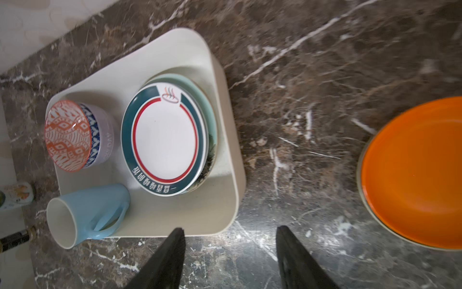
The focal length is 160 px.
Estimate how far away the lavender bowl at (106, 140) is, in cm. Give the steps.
Real size ~ 12.7 cm
Opposite edges: (44, 136), (114, 136)
Size in pixels = 114 - 44 = 70 px
Depth = focal length * real size / size in pixels = 160 * 12.7 / 70 = 29.0 cm
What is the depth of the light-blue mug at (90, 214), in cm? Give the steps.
Real size ~ 9.4 cm
Opposite edges: (82, 189), (98, 239)
Size in pixels = sqrt((98 - 82)**2 + (239 - 189)**2) = 52 px
Depth = focal length * real size / size in pixels = 160 * 9.4 / 52 = 28.9 cm
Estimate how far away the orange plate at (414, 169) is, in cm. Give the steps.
Real size ~ 14.1 cm
Opposite edges: (409, 109), (409, 241)
Size in pixels = 241 - 109 = 132 px
Depth = focal length * real size / size in pixels = 160 * 14.1 / 132 = 17.1 cm
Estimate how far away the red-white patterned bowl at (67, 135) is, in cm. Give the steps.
Real size ~ 12.7 cm
Opposite edges: (44, 134), (114, 138)
Size in pixels = sqrt((114 - 44)**2 + (138 - 134)**2) = 70 px
Depth = focal length * real size / size in pixels = 160 * 12.7 / 70 = 29.0 cm
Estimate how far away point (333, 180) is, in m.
0.229
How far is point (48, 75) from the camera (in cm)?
42.7
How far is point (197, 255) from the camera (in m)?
0.312
